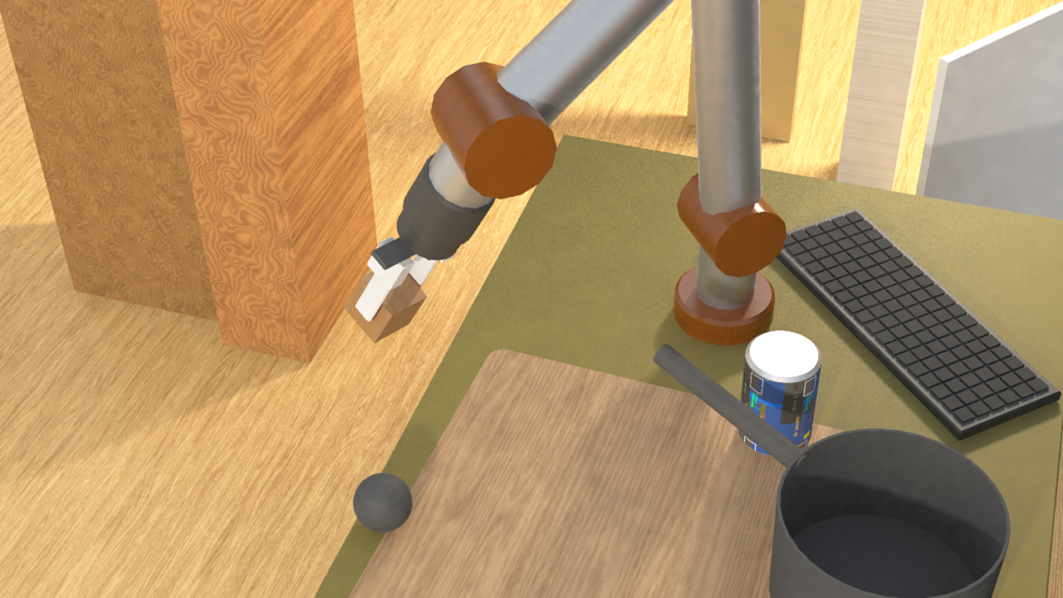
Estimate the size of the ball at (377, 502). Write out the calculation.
Physical size ≈ 5.5 cm
Edge pixels: (353, 502), (412, 502)
Size in the image = 412 - 353 = 59 px
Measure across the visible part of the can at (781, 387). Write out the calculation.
Physical size ≈ 7.2 cm
Edge pixels: (742, 382), (816, 393)
Size in the image = sqrt((816 - 742)^2 + (393 - 382)^2) = 75 px
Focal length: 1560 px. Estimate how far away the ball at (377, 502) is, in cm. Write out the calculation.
Distance = focal length * physical size / size in the image = 1560 * 5.5 / 59 = 145.4 cm
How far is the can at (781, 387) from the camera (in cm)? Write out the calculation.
Distance = focal length * physical size / size in the image = 1560 * 7.2 / 75 = 149.8 cm
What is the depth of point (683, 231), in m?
1.84
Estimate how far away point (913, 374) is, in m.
1.63
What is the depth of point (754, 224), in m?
1.59
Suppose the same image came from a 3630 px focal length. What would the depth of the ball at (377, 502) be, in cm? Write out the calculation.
Distance = focal length * physical size / size in the image = 3630 * 5.5 / 59 = 338.4 cm
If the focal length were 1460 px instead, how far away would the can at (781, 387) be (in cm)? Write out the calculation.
Distance = focal length * physical size / size in the image = 1460 * 7.2 / 75 = 140.2 cm
